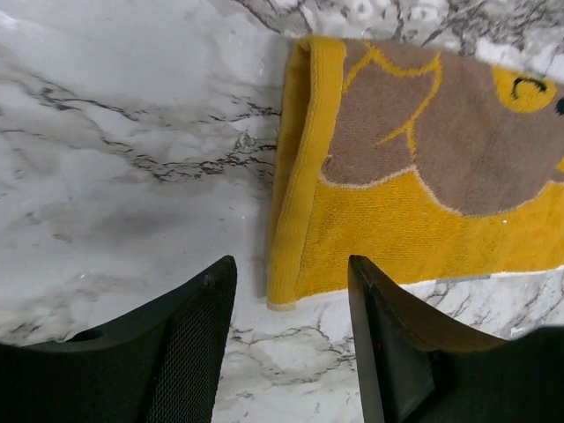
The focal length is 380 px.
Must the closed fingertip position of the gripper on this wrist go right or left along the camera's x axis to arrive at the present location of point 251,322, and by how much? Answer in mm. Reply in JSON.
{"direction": "left", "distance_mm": 20}

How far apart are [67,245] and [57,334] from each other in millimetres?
43

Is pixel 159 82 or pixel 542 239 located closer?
pixel 159 82

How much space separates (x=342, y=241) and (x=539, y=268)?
0.569 ft

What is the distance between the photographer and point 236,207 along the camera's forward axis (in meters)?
0.177

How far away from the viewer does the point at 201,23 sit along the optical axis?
14.6 cm

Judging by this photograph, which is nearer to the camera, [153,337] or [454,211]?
[153,337]

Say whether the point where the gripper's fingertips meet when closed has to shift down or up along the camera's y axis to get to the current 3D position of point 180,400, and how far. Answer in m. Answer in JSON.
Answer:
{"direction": "down", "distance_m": 0.020}

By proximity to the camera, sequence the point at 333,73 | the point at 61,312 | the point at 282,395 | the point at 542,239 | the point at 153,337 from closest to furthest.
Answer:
the point at 153,337, the point at 333,73, the point at 61,312, the point at 282,395, the point at 542,239

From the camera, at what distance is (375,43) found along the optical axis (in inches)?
6.11

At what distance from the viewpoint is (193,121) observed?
0.517 feet

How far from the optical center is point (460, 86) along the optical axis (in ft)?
0.594

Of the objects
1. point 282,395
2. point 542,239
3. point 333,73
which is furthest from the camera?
point 542,239

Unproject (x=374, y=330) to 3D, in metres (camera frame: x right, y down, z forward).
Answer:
(0.022, 0.028, 0.089)

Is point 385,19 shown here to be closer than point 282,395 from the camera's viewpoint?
Yes

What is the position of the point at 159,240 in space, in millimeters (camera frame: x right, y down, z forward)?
(-53, 13, 171)

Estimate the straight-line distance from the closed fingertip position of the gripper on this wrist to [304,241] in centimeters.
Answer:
3.3

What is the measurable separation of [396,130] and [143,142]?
113 millimetres

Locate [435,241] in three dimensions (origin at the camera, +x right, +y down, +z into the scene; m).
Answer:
(0.091, 0.018, 0.218)

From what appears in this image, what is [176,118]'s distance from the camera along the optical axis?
0.508ft

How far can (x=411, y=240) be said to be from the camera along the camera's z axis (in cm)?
21.1

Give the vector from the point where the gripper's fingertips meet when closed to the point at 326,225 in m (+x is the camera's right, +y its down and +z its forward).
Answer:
(0.018, -0.014, 0.037)

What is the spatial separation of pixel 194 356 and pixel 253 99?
0.355 ft

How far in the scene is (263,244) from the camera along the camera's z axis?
0.189 m

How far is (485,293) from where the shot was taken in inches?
10.42

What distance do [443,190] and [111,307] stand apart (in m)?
0.178

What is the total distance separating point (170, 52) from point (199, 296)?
95mm
